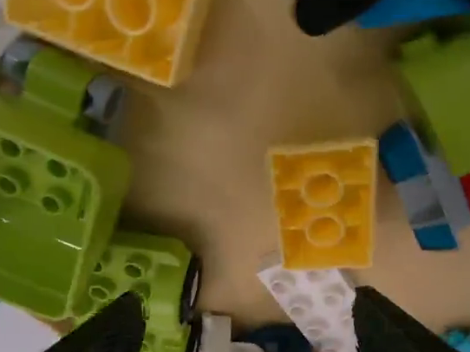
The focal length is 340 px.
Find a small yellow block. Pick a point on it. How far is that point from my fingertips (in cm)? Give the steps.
Where the fingertips would meet: pixel (249, 307), depth ~ 9.5 cm
Small yellow block: pixel (323, 205), depth ~ 11.7 cm
Forward = object depth - fingertip depth = 11.7 - 9.5 = 2.2 cm
Right of the fingertips ~ 2.5 cm
Down from the fingertips ~ -2.7 cm
Distance = sqrt(forward**2 + right**2 + down**2) = sqrt(2.2**2 + 2.5**2 + (-2.7)**2) = 4.3 cm
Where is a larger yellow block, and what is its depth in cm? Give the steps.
Location: (175, 46)
Opposite edges: (22, 30), (200, 30)
Size in pixels = 200 - 22 = 178 px
Actual size ~ 5.0 cm
Depth = focal length * actual size / size in pixels = 340 * 5.0 / 178 = 9.6 cm
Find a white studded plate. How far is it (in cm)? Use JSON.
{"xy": [314, 312], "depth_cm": 15.7}
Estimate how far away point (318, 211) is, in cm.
11.9
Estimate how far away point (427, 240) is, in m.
0.128
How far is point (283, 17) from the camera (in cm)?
10.9
